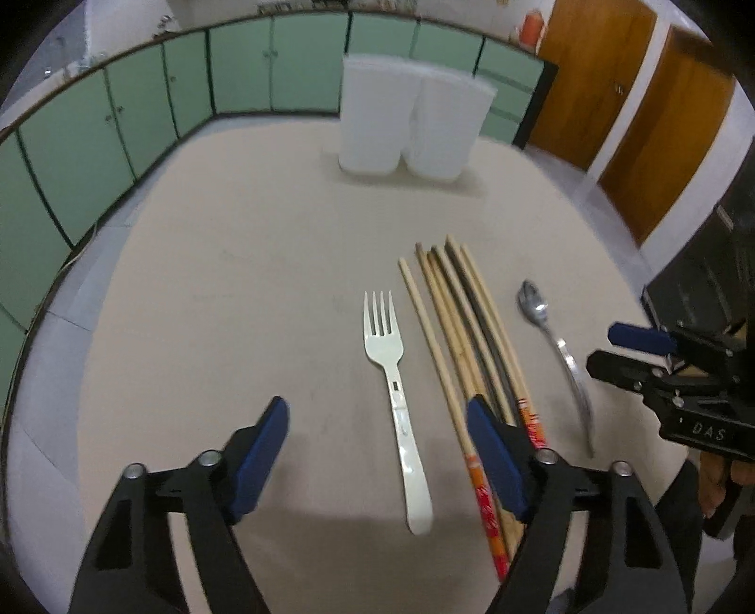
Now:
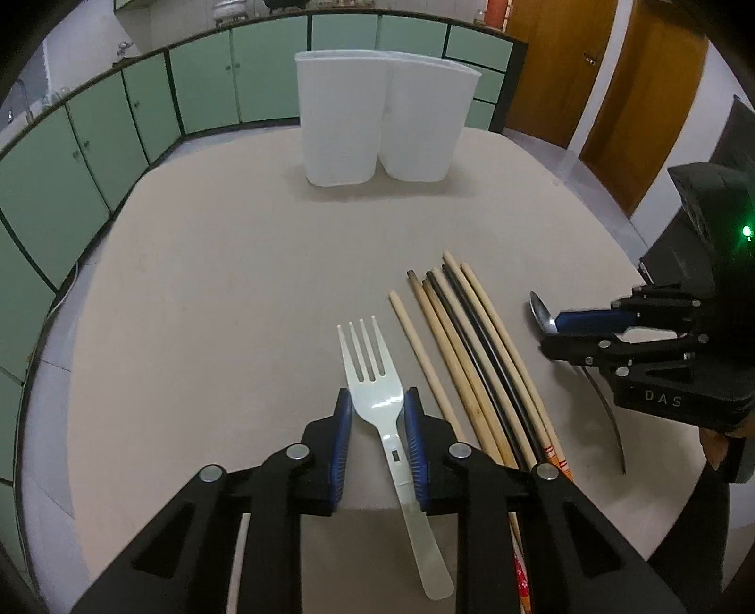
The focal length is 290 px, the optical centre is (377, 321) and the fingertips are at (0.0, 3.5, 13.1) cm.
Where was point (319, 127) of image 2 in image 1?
[356, 123]
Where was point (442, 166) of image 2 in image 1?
[456, 168]
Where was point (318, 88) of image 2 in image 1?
[359, 91]
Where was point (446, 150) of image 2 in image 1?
[461, 155]
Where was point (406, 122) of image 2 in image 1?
[429, 127]
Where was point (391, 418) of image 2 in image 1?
[394, 360]
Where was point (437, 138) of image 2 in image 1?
[452, 143]
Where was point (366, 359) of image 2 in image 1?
[380, 320]
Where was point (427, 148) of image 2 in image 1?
[443, 150]
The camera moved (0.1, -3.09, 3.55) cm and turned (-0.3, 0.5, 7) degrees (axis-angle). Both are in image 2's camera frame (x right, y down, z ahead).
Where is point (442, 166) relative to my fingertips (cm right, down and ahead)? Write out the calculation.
Match in image 1: (456, 168)
Lens distortion: too large to triangulate
Estimated depth ≈ 24.7 cm
Right of the camera ≈ 6.3 cm
Down from the camera ≈ -15.0 cm
From the fingertips = (right, down, depth) − fingertips = (6.3, -15.0, 24.7) − (0.0, 3.5, 13.1) = (6.3, -18.5, 11.6) cm
If I closed now, would that point be between the fingertips? no
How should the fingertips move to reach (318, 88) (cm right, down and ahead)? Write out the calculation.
Match in image 1: (359, 91)
Lens distortion: too large to triangulate
Estimated depth ≈ 15.5 cm
Right of the camera ≈ -4.2 cm
Down from the camera ≈ -16.7 cm
From the fingertips = (right, down, depth) − fingertips = (-4.2, -16.7, 15.5) − (0.0, 3.5, 13.1) = (-4.2, -20.2, 2.4) cm
If I closed now, would that point be between the fingertips? no
